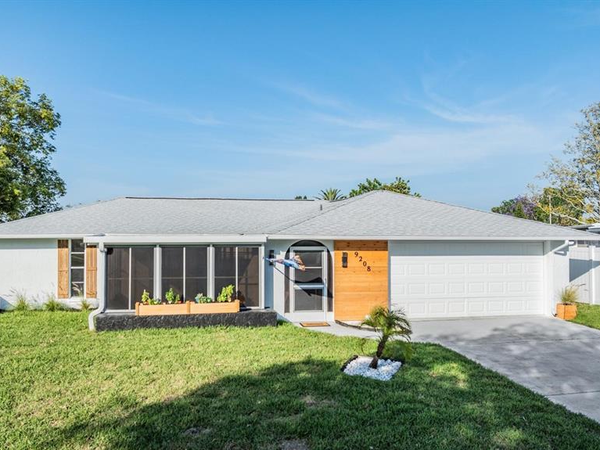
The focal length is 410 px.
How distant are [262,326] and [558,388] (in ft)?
20.1

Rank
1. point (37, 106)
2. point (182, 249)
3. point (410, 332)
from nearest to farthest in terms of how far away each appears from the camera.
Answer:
point (410, 332) → point (182, 249) → point (37, 106)

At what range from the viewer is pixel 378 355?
7.09 meters

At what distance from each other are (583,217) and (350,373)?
30.9 metres

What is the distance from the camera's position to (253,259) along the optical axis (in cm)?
1076

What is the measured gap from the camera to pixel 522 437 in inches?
185

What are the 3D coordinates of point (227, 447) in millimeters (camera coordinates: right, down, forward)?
(-780, 2366, 4293)

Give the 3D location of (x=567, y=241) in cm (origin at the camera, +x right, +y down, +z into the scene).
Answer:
(776, 48, 1241)

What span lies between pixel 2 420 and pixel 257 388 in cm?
325

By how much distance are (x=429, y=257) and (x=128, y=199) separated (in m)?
11.6

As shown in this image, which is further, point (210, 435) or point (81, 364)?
point (81, 364)

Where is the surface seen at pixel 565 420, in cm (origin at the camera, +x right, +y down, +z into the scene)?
(322, 239, 519)

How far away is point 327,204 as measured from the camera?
16.1 metres

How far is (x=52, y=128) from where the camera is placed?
16.1 metres

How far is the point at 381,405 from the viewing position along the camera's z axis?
5.43 metres

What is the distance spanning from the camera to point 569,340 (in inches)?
376

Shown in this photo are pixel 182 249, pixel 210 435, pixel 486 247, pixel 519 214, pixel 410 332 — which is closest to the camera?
pixel 210 435

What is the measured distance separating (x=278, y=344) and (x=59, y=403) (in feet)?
13.9

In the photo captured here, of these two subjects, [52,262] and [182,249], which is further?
[52,262]

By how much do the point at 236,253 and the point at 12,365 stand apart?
537 cm

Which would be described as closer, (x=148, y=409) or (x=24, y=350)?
(x=148, y=409)

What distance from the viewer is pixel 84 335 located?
914cm

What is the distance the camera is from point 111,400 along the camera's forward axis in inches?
215
